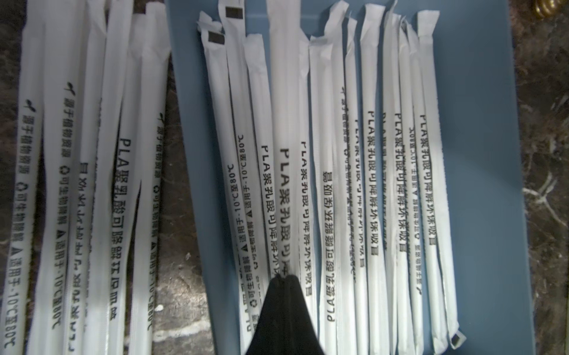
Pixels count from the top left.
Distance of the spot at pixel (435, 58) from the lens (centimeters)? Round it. 14
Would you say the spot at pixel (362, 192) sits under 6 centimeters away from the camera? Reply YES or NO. NO
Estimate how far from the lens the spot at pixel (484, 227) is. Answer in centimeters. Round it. 13
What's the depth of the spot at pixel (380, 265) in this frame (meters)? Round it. 0.13
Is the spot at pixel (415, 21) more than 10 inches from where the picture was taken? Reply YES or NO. NO
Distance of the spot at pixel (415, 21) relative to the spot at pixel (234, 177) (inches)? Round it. 6
